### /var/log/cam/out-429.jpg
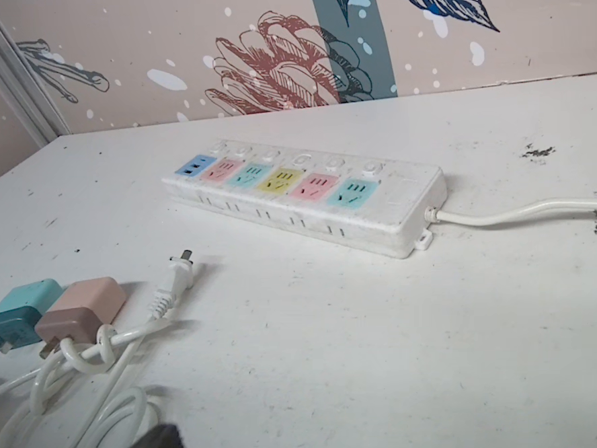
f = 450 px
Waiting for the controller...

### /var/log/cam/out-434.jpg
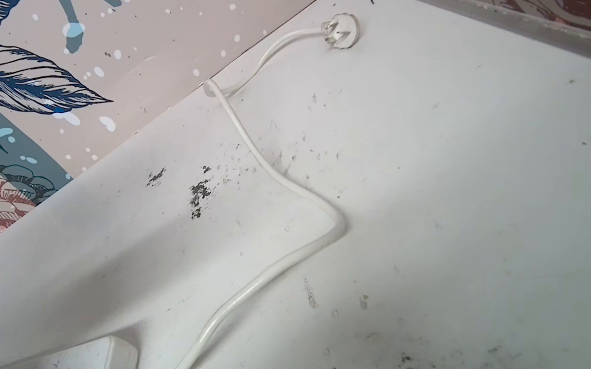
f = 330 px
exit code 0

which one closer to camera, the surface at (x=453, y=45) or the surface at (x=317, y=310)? the surface at (x=317, y=310)
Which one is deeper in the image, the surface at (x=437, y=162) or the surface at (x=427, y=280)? the surface at (x=437, y=162)
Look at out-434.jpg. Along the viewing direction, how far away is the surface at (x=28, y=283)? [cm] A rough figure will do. 36 centimetres
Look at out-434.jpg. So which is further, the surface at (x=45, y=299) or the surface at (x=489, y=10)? the surface at (x=489, y=10)
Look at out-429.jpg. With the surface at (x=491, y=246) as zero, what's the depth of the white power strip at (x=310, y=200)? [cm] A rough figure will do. 8 centimetres
